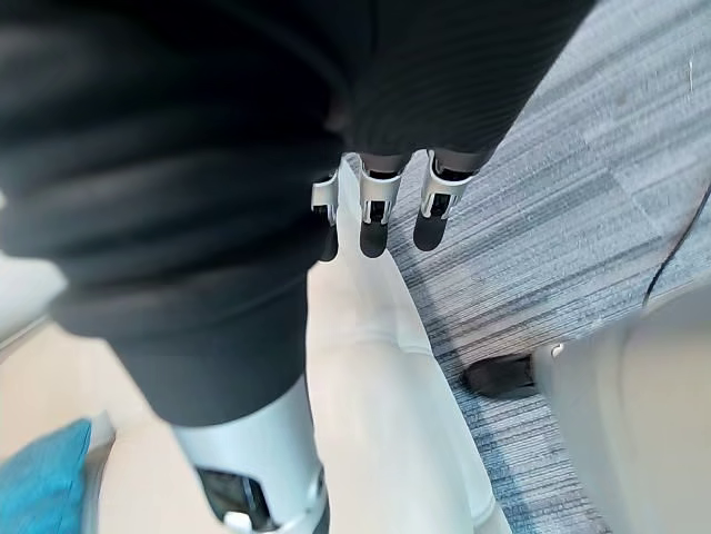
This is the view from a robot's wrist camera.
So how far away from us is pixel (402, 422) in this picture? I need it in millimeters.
In camera coordinates, pixel (402, 422) has a depth of 282 millimeters.
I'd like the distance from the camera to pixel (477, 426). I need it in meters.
In this image, the depth of pixel (477, 426) is roughly 0.540 meters.
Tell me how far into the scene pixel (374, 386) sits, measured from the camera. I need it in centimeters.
The range from the camera to pixel (374, 386) is 27.8 centimeters.
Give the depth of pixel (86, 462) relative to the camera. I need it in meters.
Along the camera's viewing axis, pixel (86, 462) is 0.328 meters out.
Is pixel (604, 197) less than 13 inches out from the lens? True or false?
false
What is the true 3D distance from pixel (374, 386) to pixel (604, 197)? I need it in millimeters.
A straight line from pixel (374, 386) to pixel (604, 197) would be 507 millimeters long.
